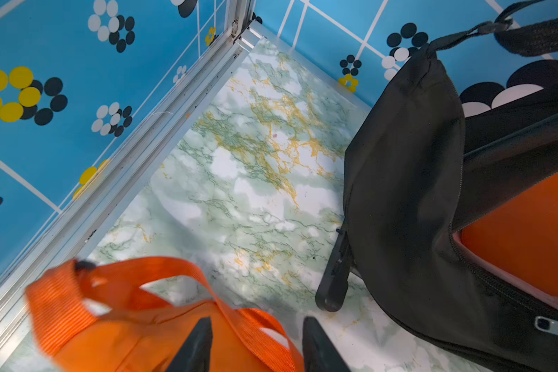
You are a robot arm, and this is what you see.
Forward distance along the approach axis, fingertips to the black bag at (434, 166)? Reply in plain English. Along the gripper's pointing direction, the black bag at (434, 166) lies ahead of the fingertips by 153 millimetres.
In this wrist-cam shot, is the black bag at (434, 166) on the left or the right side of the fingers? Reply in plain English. Relative to the gripper, the black bag at (434, 166) is on the right.
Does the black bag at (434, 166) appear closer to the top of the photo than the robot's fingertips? Yes.
